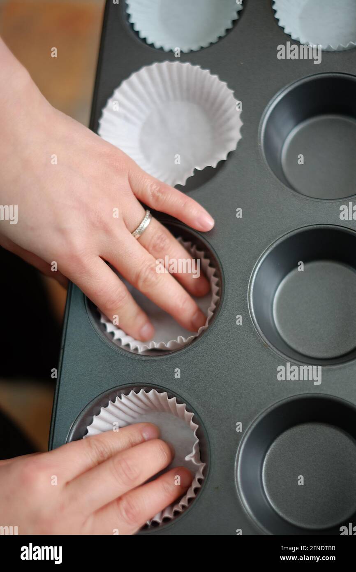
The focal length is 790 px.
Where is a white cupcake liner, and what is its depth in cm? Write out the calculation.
Position in the image: (172, 120)
Endpoints: (101, 115), (240, 124)
Size in pixels = √((240 − 101)² + (124 − 115)²) = 139 px
Actual size ≈ 7.0 cm
Distance = focal length × actual size / size in pixels = 790 × 7.0 / 139 = 39.8 cm
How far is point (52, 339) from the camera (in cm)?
46.2
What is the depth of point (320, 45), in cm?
38.3
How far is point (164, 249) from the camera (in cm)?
36.7
